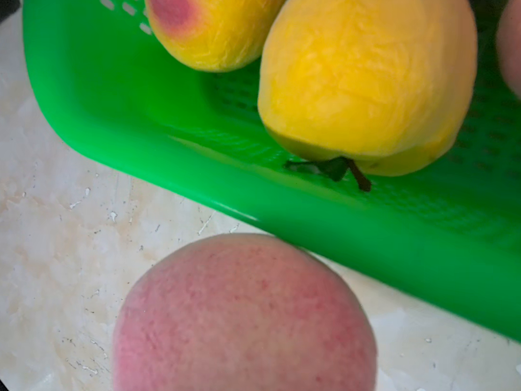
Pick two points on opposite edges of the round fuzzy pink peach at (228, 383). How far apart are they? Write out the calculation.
Physical size ≈ 6.0 cm
Edge pixels: (113, 383), (375, 383)
Size in pixels = 375 − 113 = 262 px
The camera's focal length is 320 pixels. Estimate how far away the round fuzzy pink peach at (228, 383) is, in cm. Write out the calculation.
Depth = focal length × physical size ÷ size in pixels = 320 × 6.0 ÷ 262 = 7.3 cm
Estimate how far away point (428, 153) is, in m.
0.116
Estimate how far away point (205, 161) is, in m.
0.112
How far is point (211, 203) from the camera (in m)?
0.108
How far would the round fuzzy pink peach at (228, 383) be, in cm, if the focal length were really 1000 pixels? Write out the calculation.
Depth = focal length × physical size ÷ size in pixels = 1000 × 6.0 ÷ 262 = 22.9 cm
